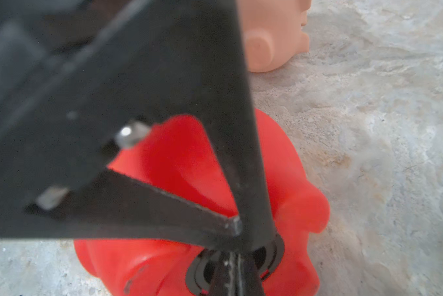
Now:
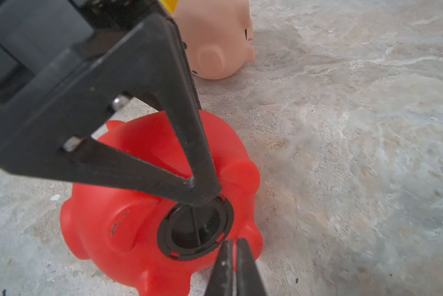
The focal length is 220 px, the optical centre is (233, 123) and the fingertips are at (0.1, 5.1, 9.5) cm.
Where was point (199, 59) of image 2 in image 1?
[244, 47]
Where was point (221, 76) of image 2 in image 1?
[266, 69]
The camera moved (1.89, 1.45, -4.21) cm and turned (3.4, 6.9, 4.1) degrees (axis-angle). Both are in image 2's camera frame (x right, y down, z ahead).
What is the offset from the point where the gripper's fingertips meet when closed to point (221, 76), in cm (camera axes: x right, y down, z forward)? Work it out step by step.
Match in image 1: (266, 69)
Lens distortion: small
Corrected for the turn = (266, 69) rotated by (-3.4, -6.9, -4.1) degrees = (236, 82)
Shift in x = 236 - 221 = 15 px
Pixels from centre = 236 - 233 = 3 px
Depth = (focal length * move right - pixels from centre * move ahead) / shift = (220 * 1.89 - 3 * (-4.21)) / 15 = (415.8 - (-12.63)) / 15 = 428.43 / 15 = 28.6 cm
Right of the camera ≈ -1.6 cm
Down from the camera ≈ -5.7 cm
Offset = (right, down, depth) - fingertips = (-1.6, -5.7, 28.6) - (0.1, 5.1, 9.5) = (-1.7, -10.8, 19.1) cm
If I closed now, would that point be between the fingertips? no
